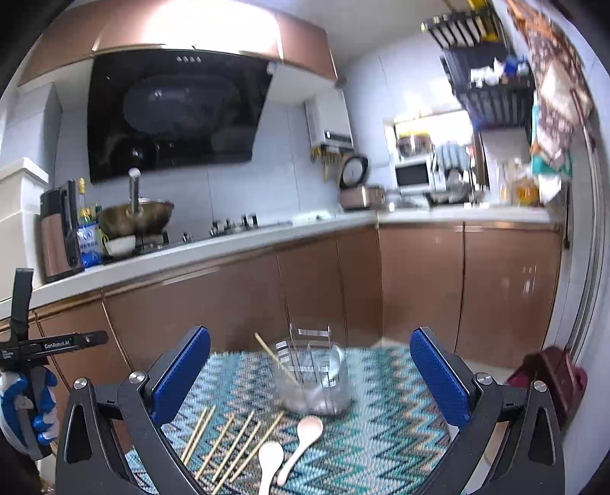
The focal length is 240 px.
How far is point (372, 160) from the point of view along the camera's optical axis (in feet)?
5.374

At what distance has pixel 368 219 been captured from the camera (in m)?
1.082

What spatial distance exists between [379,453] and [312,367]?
206 millimetres

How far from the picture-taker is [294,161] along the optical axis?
1.463 meters

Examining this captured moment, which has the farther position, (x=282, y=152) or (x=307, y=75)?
(x=282, y=152)

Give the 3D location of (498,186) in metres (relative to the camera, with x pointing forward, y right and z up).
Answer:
(1.003, 1.108, 0.428)

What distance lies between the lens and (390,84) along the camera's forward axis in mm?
1329

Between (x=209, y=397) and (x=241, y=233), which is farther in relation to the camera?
(x=241, y=233)

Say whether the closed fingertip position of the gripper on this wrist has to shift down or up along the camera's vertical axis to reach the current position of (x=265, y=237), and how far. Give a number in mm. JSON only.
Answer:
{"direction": "up", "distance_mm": 106}

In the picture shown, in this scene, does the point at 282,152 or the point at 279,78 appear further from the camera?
the point at 282,152

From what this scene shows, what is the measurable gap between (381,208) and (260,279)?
74.6 centimetres

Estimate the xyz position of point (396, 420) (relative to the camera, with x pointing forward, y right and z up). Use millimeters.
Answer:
(337, 158, -296)

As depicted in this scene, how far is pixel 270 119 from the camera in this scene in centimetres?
132.3

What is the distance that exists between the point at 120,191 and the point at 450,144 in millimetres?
1723

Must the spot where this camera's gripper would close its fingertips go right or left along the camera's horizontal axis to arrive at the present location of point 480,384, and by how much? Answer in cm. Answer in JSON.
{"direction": "right", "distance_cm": 6.3}

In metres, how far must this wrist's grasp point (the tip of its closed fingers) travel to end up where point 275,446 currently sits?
0.337

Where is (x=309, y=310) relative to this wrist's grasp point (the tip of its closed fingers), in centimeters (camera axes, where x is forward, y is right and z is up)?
(76.1, -0.3, -15.9)

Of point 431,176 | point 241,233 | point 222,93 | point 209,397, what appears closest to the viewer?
point 209,397

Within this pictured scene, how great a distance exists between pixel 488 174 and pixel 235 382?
1585 mm

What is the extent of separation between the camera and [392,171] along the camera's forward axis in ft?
5.062

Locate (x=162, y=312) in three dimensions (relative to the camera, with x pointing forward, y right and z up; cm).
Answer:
(53.6, -40.2, -14.4)

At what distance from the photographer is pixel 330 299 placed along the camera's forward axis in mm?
961

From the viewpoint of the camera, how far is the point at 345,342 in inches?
41.38

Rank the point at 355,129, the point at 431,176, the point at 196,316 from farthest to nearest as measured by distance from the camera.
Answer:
the point at 355,129 → the point at 431,176 → the point at 196,316

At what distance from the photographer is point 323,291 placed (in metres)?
0.927

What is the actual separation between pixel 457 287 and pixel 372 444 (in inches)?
32.40

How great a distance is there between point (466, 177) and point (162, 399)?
1498 mm
